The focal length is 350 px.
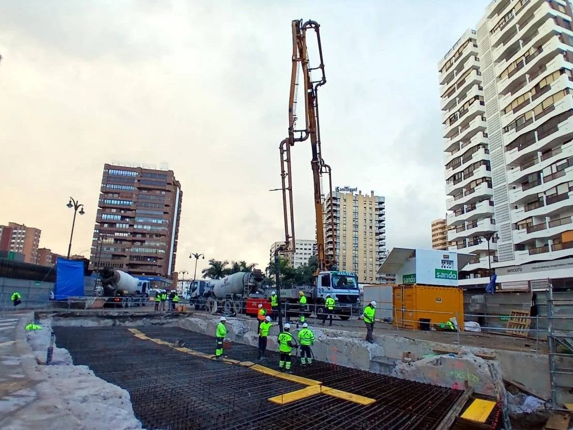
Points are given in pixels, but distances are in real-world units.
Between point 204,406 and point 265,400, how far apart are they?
1.21 meters

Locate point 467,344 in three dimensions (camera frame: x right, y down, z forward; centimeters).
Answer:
(533, 381, 1044)

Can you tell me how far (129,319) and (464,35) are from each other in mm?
53916

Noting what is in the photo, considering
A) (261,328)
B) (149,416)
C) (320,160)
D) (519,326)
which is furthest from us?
(320,160)

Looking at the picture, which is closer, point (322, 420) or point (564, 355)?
point (322, 420)

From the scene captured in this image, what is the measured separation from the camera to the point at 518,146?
38845mm

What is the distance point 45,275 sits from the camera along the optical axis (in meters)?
28.0

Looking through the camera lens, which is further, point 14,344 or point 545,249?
point 545,249

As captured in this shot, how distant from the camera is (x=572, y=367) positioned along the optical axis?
8181 millimetres

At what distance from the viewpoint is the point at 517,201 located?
38.5 meters

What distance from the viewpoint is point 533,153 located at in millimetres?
37129

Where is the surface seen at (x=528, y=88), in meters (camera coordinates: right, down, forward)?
(26.06, -13.57, 38.16)

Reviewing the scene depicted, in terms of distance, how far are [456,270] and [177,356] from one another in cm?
1506

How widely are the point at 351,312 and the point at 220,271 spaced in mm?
50222

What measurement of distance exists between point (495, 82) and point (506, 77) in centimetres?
236

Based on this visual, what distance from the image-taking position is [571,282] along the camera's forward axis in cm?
2930

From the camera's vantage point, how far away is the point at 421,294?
1421cm

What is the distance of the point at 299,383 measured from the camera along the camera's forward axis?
327 inches

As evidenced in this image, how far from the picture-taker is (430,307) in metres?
14.2

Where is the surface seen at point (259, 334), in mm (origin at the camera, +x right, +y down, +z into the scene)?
(-867, 3825, 11346)

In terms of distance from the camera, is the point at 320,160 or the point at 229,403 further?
the point at 320,160

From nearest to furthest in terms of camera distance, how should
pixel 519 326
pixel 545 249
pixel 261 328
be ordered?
pixel 261 328 < pixel 519 326 < pixel 545 249

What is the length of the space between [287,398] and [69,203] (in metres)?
24.3
